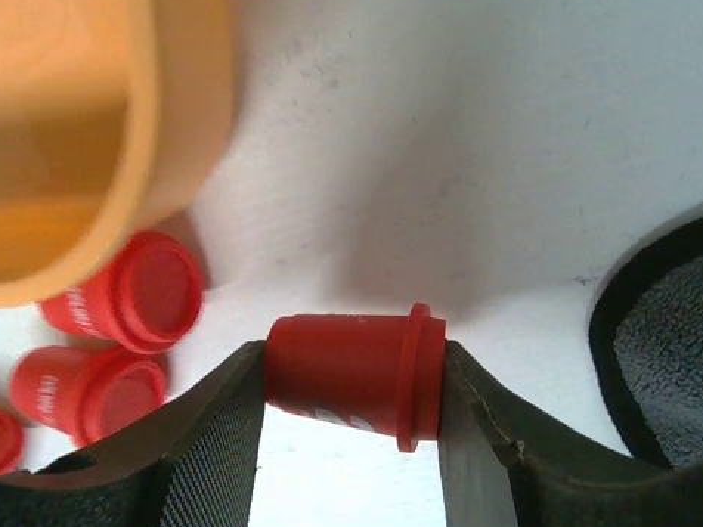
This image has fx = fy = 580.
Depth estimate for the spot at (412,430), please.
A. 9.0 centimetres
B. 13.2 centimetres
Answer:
B
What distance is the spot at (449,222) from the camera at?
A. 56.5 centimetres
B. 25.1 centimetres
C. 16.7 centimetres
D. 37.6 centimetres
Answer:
C
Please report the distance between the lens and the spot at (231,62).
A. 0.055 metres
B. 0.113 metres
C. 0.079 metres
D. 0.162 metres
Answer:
D
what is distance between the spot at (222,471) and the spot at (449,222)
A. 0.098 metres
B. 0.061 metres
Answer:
A
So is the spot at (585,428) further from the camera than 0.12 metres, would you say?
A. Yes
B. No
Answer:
A
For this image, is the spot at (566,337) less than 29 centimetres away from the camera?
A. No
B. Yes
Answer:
B
